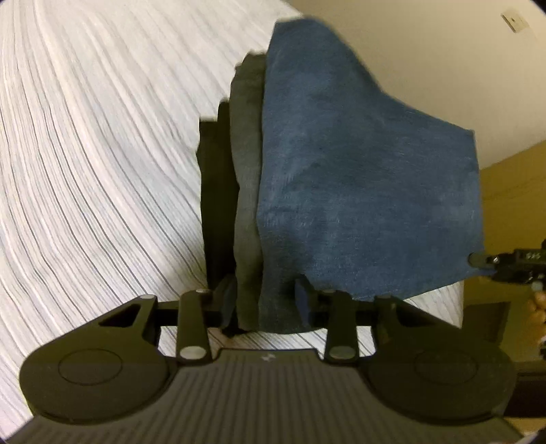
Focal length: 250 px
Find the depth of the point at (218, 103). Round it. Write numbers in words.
Twenty-six centimetres
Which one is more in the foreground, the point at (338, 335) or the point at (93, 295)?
The point at (338, 335)
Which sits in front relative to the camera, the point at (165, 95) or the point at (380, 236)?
The point at (380, 236)
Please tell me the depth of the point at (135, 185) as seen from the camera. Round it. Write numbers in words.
Twenty-one centimetres
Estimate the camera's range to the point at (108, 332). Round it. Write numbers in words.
Seven centimetres
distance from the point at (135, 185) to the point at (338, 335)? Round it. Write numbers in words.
Twenty-one centimetres
